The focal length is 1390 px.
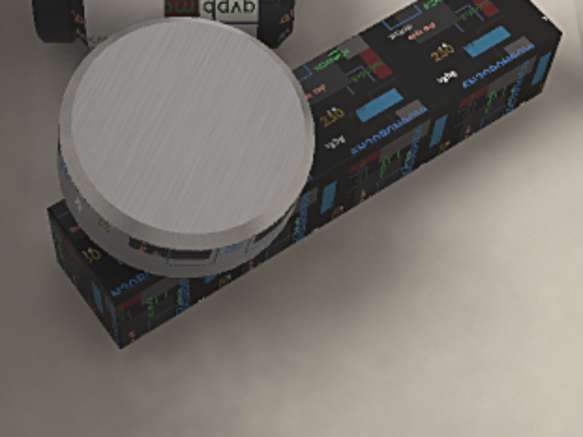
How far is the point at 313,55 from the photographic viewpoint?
57.3 centimetres

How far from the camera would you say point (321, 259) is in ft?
1.725

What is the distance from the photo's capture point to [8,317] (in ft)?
1.664

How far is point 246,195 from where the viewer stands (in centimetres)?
45.0

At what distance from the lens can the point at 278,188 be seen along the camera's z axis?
453mm
